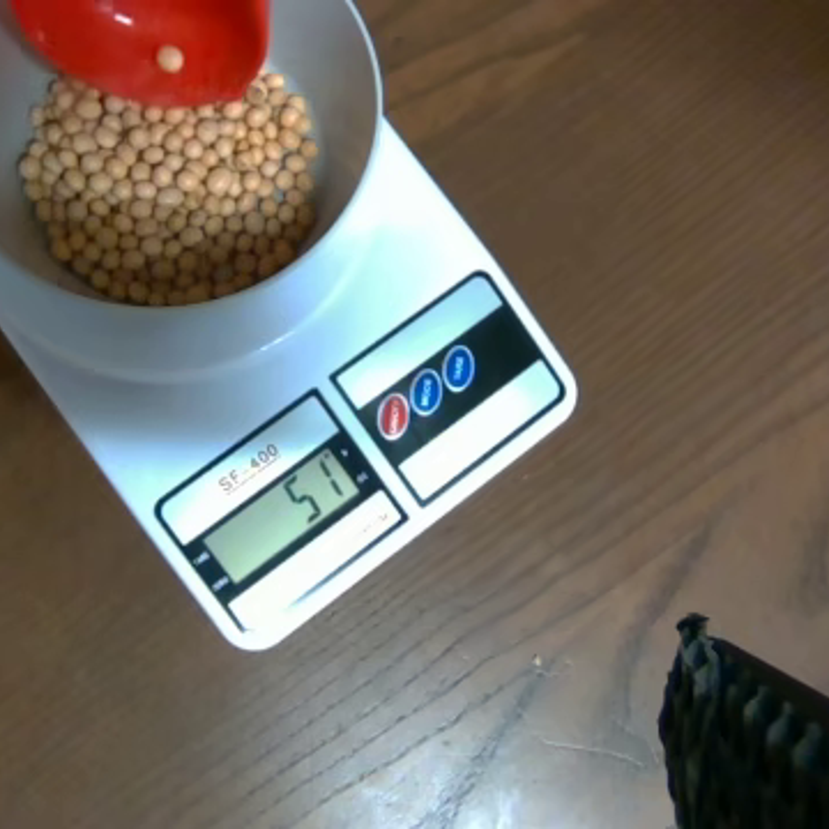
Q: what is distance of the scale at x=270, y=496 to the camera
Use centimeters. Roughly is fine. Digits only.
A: 25
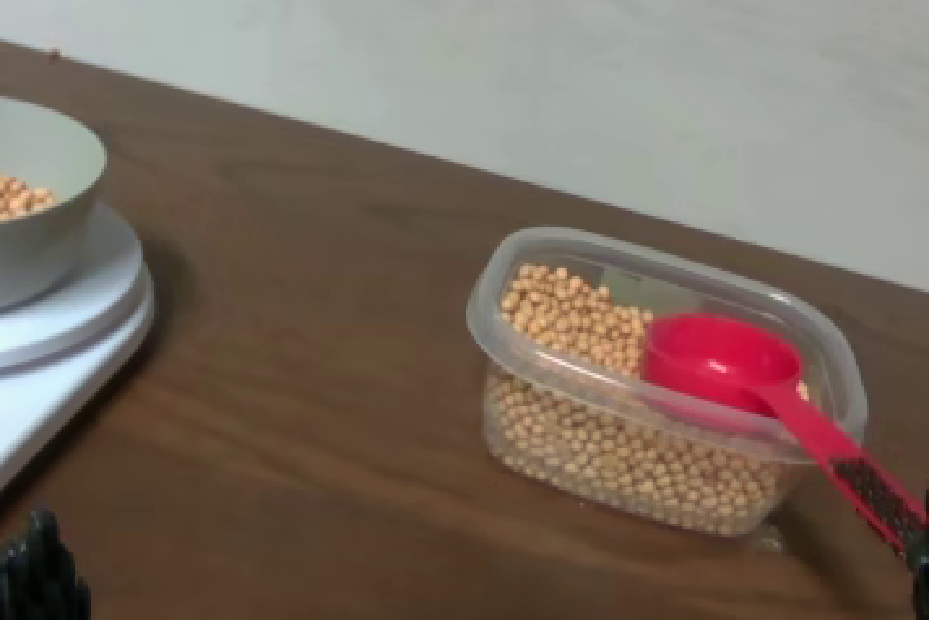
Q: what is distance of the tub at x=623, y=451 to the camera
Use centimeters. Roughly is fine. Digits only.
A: 33
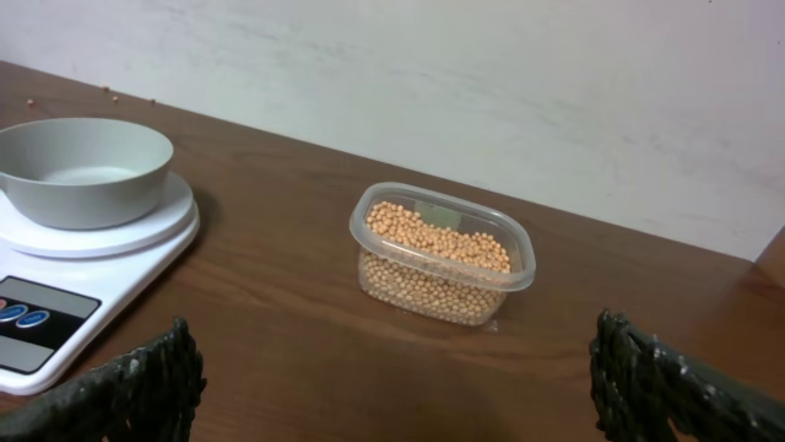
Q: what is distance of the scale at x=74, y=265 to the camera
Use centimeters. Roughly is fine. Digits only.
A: 28
